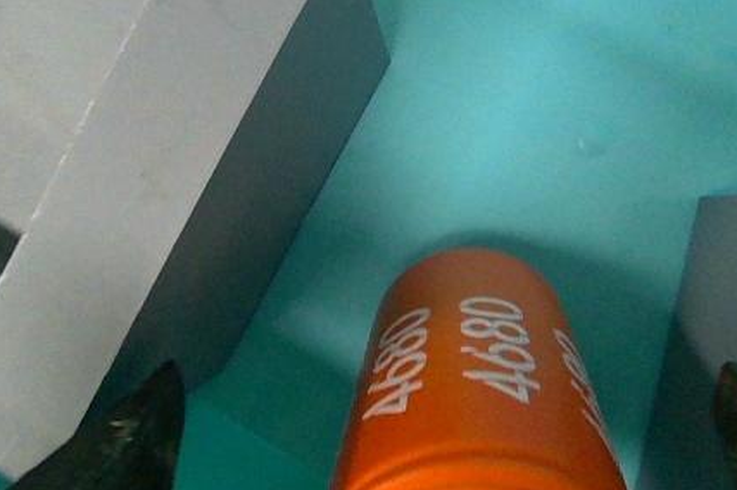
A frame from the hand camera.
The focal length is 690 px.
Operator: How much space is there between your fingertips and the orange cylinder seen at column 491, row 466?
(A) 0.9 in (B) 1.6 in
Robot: (A)
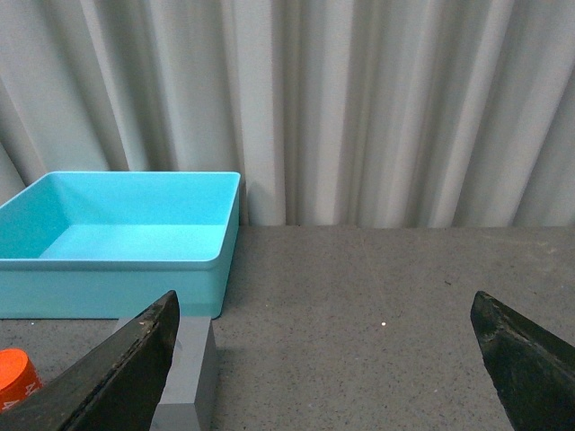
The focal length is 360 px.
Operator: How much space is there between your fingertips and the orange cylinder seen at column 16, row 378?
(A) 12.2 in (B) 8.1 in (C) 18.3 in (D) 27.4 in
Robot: (A)
